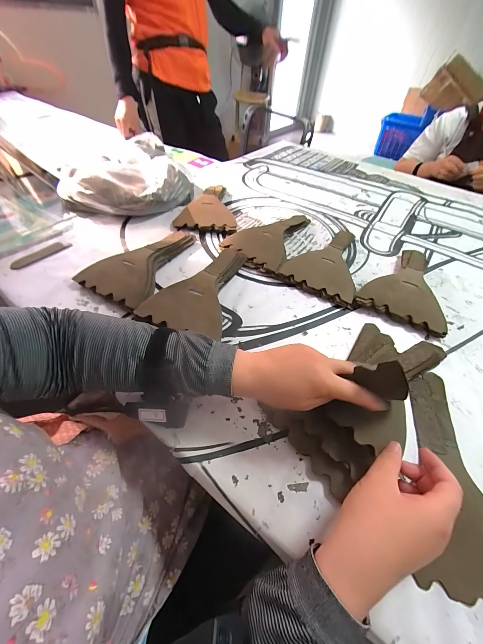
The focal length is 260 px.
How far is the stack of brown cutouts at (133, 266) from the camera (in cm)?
51.9
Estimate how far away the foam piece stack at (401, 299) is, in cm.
52.3
